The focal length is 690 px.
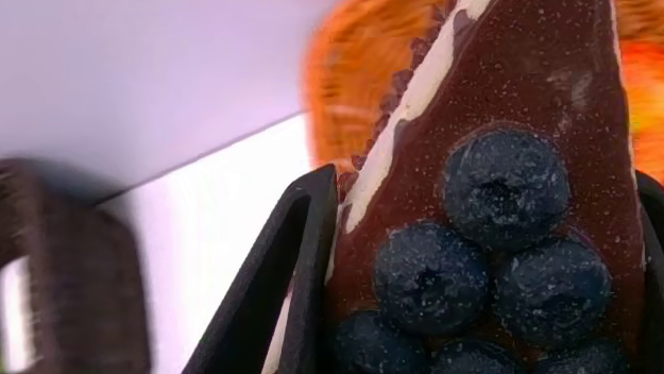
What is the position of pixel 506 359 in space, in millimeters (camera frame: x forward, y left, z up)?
(102, -27, -27)

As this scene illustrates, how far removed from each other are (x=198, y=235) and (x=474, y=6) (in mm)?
424

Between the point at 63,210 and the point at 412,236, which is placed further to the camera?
the point at 63,210

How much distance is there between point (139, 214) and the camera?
0.55 meters

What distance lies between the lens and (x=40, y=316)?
428 mm

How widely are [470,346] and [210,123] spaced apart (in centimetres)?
37.8

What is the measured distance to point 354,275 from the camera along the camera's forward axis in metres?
0.11

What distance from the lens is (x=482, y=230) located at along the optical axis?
3.79 inches

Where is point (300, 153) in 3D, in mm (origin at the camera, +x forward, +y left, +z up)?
(459, 20, 21)

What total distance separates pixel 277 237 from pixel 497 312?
3.9 centimetres

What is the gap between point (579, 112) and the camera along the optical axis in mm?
96

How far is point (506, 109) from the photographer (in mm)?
99

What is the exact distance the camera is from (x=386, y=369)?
0.10 meters

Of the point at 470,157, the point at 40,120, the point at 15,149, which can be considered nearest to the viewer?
the point at 470,157

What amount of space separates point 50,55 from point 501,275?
1.063 feet

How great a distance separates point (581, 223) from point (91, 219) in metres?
0.46

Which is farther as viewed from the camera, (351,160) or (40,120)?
(40,120)

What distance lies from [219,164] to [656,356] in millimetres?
430

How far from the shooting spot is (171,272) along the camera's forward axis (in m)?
0.51

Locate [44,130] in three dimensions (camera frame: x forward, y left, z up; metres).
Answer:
(0.447, 0.176, 0.034)

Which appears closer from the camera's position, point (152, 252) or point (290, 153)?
point (290, 153)

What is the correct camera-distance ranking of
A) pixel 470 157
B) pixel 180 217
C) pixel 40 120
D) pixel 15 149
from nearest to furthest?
pixel 470 157 < pixel 40 120 < pixel 15 149 < pixel 180 217

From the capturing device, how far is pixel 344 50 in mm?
345
